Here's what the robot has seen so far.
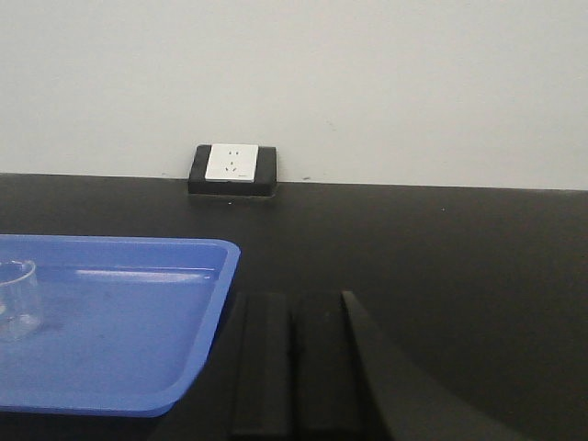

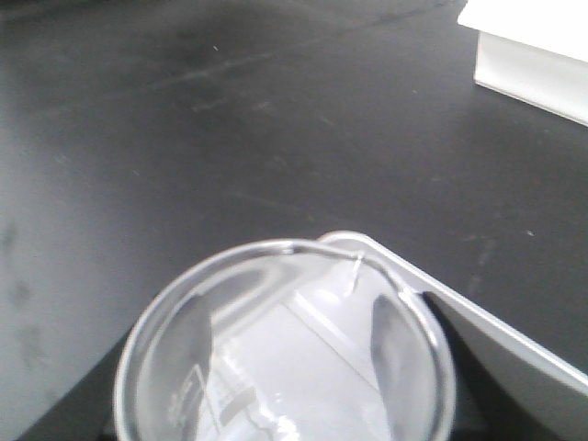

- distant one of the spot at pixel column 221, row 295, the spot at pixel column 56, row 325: spot at pixel column 56, row 325
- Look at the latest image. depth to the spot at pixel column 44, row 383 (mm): 192
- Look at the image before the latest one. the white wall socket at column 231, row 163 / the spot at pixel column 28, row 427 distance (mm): 545
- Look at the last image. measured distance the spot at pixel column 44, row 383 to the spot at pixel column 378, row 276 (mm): 163
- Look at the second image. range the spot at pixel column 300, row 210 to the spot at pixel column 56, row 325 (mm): 147
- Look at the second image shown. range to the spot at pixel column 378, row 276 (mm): 106
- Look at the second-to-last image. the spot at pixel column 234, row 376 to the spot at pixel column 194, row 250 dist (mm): 456
